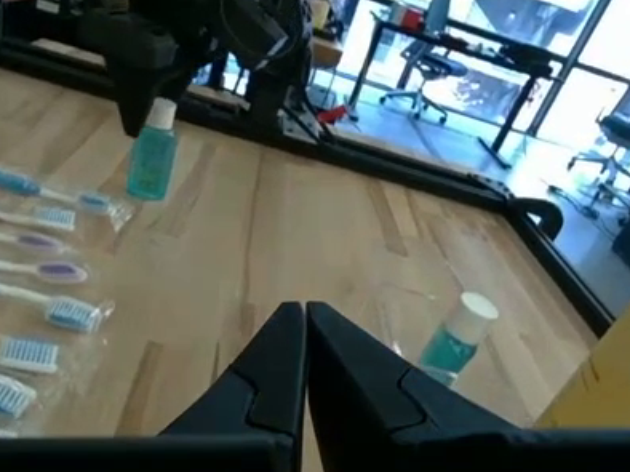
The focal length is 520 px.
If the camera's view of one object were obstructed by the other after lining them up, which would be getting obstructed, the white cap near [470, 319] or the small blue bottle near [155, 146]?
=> The small blue bottle
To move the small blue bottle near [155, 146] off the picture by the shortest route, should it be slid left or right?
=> Left
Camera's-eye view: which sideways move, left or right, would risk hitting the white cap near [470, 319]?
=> Right
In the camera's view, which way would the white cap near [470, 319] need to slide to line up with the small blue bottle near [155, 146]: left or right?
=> Left
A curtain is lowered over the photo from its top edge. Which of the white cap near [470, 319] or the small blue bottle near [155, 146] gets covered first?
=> The small blue bottle
